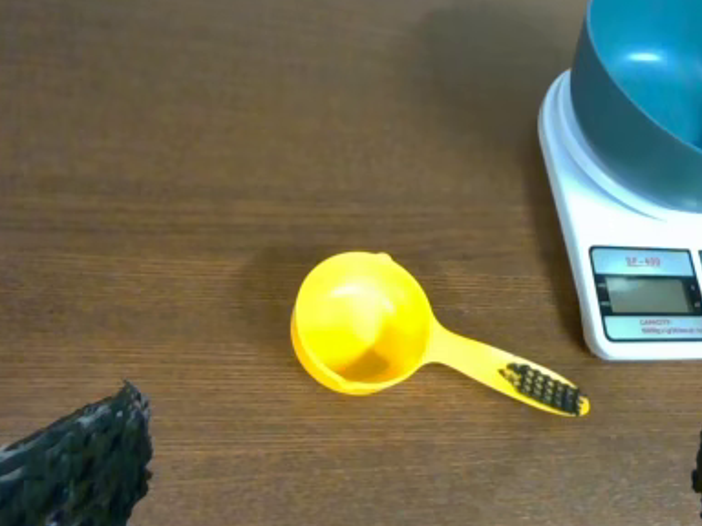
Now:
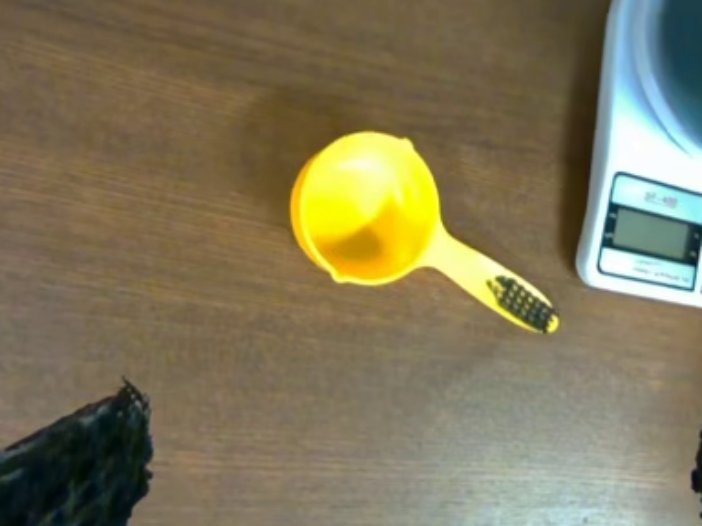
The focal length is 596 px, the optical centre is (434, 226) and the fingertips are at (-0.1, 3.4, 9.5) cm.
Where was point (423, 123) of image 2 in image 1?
[402, 251]
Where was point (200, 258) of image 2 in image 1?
[216, 409]
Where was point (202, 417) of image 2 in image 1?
out of view
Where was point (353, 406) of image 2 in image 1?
out of view
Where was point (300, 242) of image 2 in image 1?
[304, 362]
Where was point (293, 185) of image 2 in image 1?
[291, 317]
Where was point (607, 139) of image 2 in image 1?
[571, 222]
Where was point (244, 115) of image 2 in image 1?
[240, 277]
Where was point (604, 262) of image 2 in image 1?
[611, 330]
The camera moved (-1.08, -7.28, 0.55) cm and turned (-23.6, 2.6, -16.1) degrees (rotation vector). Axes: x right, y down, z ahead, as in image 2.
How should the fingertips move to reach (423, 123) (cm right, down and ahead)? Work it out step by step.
Same point in image 1: (402, 251)
Lens distortion: small
Corrected for the turn = (402, 251) rotated by (23.6, -2.6, 16.1) degrees = (402, -17)
Disparity in y = -17 - 123 = -140 px
Pixels from centre = -17 - 226 = -243 px
Depth = (focal length × move down - pixels from centre × move ahead) / disparity = (596 × (-7.28) - (-243) × 0.55) / (-140) = (-4338.88 - (-133.65)) / (-140) = -4205.23 / (-140) = 30.0 cm
Right of the camera = (x - centre x) × depth / focal length = (423 - 434) × 30.0 / 596 = -0.6 cm
Down from the camera = (y - centre y) × depth / focal length = (123 - 226) × 30.0 / 596 = -5.2 cm
Offset = (right, down, depth) - fingertips = (-0.6, -5.2, 30.0) - (-0.1, 3.4, 9.5) = (-0.5, -8.6, 20.5) cm
Between the fingers? no
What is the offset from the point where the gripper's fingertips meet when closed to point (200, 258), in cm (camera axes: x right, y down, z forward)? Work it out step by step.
Same point in image 1: (216, 409)
Lens distortion: small
Corrected for the turn = (216, 409) rotated by (23.6, -2.6, 16.1) degrees = (181, 91)
Disparity in y = 91 - 258 = -167 px
Pixels from centre = 91 - 226 = -135 px
Depth = (focal length × move down - pixels from centre × move ahead) / disparity = (596 × (-7.28) - (-135) × 0.55) / (-167) = (-4338.88 - (-74.25)) / (-167) = -4264.63 / (-167) = 25.5 cm
Right of the camera = (x - centre x) × depth / focal length = (200 - 434) × 25.5 / 596 = -10.0 cm
Down from the camera = (y - centre y) × depth / focal length = (258 - 226) × 25.5 / 596 = 1.4 cm
Offset = (right, down, depth) - fingertips = (-10.0, 1.4, 25.5) - (-0.1, 3.4, 9.5) = (-9.9, -2.0, 16.0) cm
Between the fingers? no
